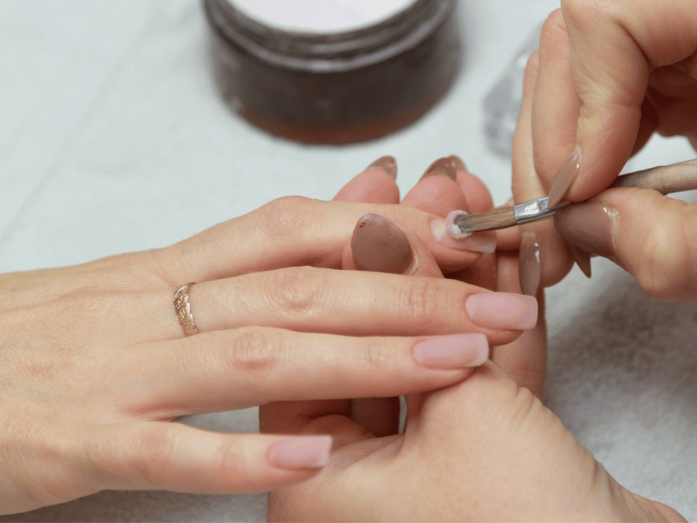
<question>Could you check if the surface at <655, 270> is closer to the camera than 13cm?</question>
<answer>No</answer>
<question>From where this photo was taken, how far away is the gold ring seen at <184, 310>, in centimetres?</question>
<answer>28.5</answer>
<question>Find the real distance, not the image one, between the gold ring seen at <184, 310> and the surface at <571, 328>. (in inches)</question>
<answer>4.6</answer>
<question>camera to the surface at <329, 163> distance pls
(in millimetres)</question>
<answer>391</answer>
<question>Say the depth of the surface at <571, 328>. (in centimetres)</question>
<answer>33.2</answer>
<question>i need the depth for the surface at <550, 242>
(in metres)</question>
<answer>0.311</answer>
